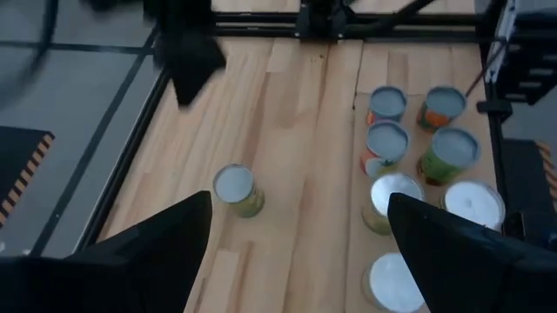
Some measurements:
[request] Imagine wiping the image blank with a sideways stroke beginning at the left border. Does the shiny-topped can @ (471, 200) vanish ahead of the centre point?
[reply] no
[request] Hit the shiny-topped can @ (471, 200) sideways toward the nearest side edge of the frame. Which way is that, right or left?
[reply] right
